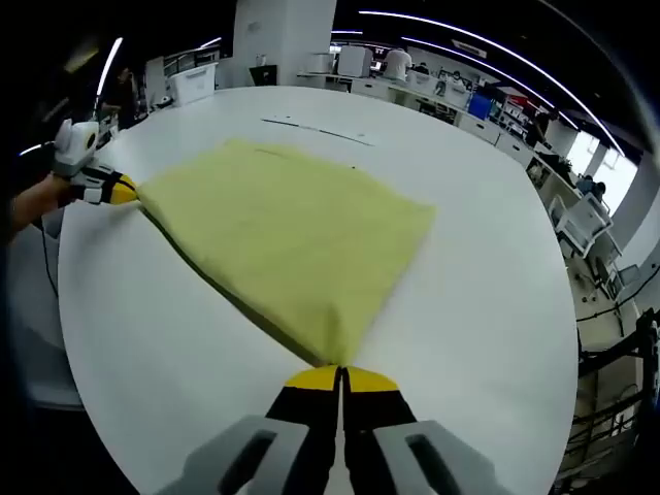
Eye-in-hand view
Relative to the camera, the point at [238, 96] sits at a depth of 683 millimetres.
The depth of the point at [321, 244] is 186 millimetres.
Taking depth into account, the point at [330, 391] and the point at [497, 201] are 413 millimetres apart.
